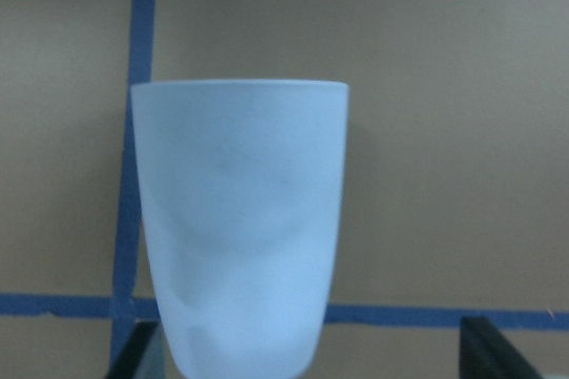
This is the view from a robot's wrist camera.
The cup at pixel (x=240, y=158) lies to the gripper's left.
